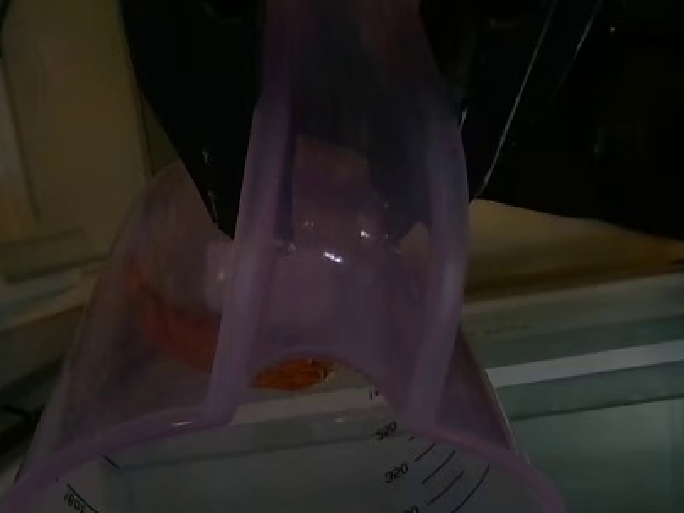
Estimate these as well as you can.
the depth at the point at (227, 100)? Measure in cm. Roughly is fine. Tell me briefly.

Roughly 7 centimeters from the viewpoint.

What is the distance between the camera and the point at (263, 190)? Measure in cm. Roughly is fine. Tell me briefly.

Approximately 7 centimeters.

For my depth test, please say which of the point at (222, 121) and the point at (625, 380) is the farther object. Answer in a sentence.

The more distant is the point at (625, 380).

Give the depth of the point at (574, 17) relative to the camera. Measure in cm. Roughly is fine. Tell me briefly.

7 centimeters from the camera.

